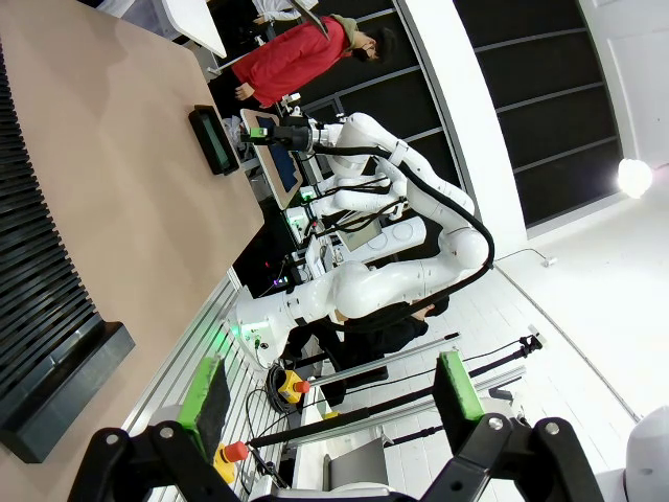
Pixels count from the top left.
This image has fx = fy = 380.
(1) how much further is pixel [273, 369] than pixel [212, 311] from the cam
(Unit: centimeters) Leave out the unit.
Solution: 16.5
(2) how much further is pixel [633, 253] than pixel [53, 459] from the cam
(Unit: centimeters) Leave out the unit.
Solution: 326.4
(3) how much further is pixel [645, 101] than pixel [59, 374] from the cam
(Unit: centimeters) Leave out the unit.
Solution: 326.9
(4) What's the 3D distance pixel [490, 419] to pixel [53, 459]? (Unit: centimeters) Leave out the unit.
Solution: 33.9
